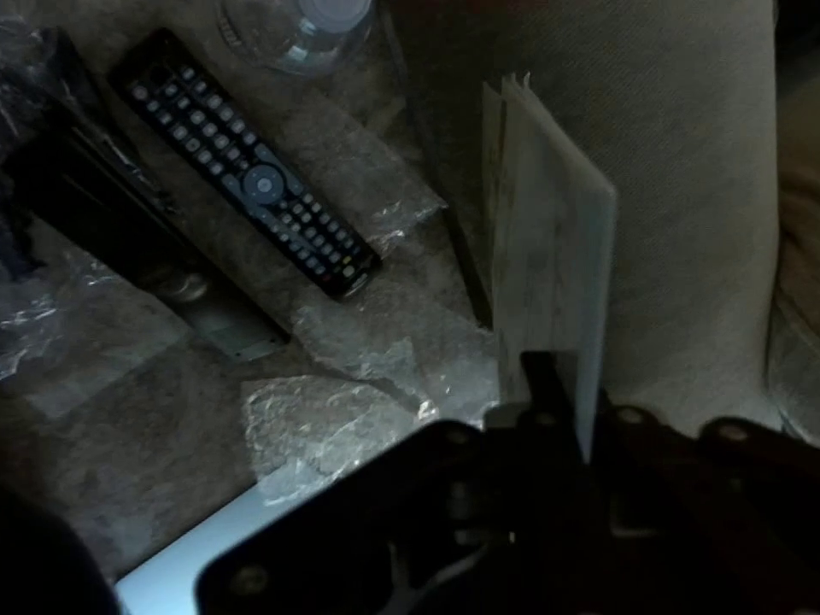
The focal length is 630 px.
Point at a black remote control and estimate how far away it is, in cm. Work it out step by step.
Position in the image: (163, 84)
Edges: (132, 49), (355, 290)
Size in pixels = sqrt((355 - 132)**2 + (290 - 49)**2) = 328 px
Real size ~ 20.3 cm
Distance from the camera = focal length * real size / size in pixels = 630 * 20.3 / 328 = 39.0 cm
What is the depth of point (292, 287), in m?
0.468
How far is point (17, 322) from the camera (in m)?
0.352
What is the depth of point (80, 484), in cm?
44.9
